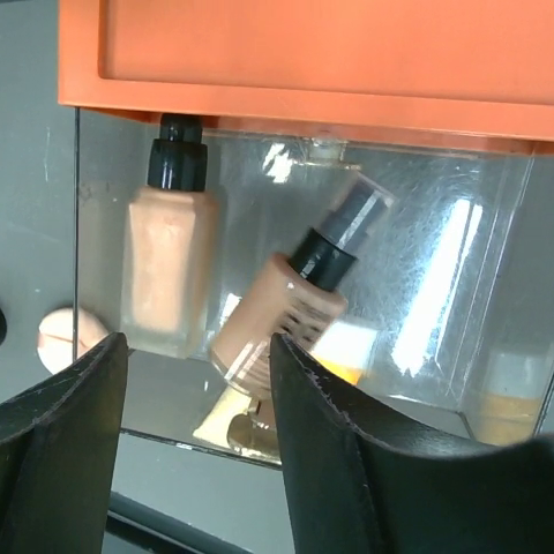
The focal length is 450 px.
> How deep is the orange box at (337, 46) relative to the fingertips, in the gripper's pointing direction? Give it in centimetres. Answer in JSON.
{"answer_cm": 4.4}
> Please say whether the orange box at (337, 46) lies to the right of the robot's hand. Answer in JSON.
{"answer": true}
